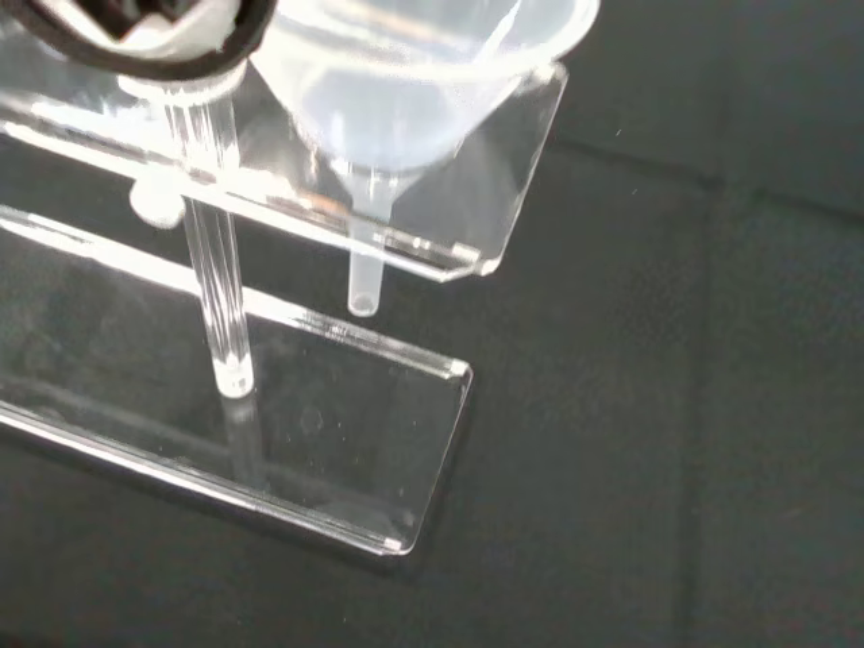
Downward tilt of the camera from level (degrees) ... 57°
